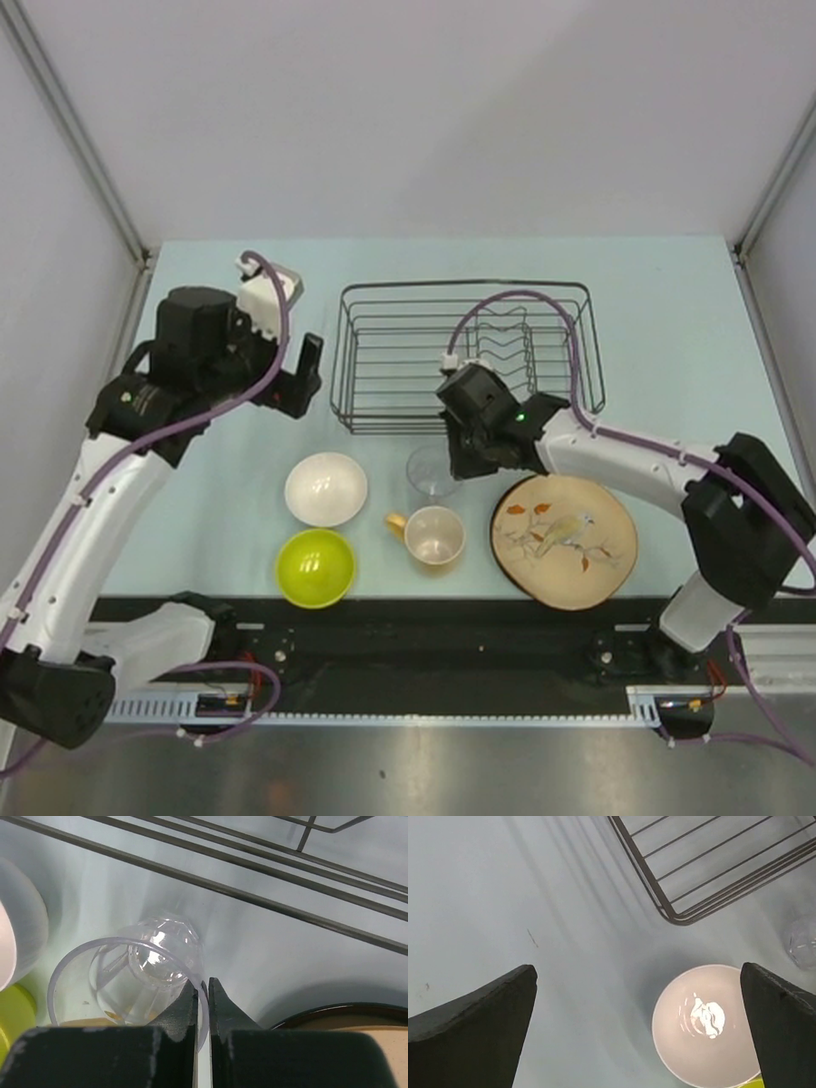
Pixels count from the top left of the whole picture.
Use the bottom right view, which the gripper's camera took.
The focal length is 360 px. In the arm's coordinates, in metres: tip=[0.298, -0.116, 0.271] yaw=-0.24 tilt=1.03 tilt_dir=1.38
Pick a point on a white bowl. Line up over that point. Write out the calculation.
White bowl: pixel (704, 1024)
Going straight down, the gripper lands at: (657, 978)
Gap right in the image ≈ 0.049 m
Gap up in the image ≈ -0.050 m
Image right, in the arm's axes = (cos(yaw), sin(yaw)) = (cos(-0.24), sin(-0.24)) = (0.971, -0.238)
Image up, in the arm's axes = (-sin(yaw), cos(yaw)) = (0.238, 0.971)
Move = gap right · image right + gap up · image up = 0.049 · (0.971, -0.238) + (-0.050) · (0.238, 0.971) = (0.036, -0.060) m
Goal = tip + move = (0.298, -0.116) + (0.036, -0.060) = (0.334, -0.176) m
Length of the move = √(0.036² + (-0.060)²) = 0.070 m
Already lined up (within 0.02 m)? 0.070 ≥ 0.02, so no
